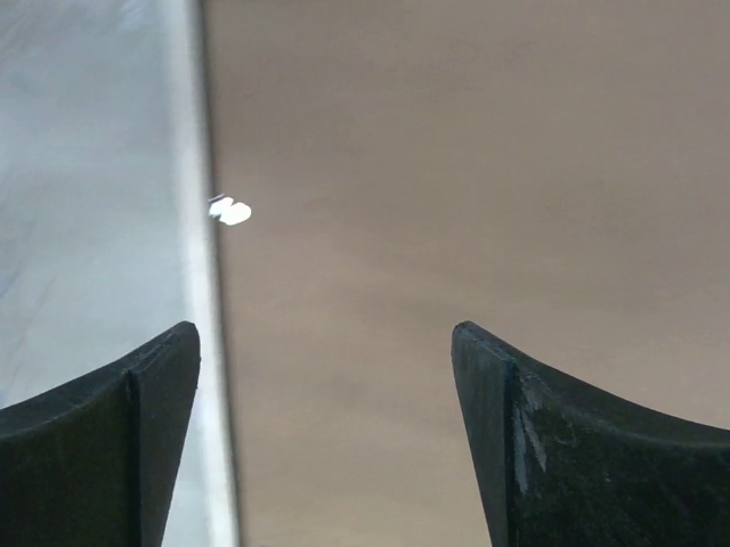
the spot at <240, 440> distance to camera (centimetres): 28
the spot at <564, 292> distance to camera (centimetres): 27
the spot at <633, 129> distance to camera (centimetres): 25
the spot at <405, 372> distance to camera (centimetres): 27
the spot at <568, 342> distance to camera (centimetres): 27
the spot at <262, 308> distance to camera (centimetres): 27
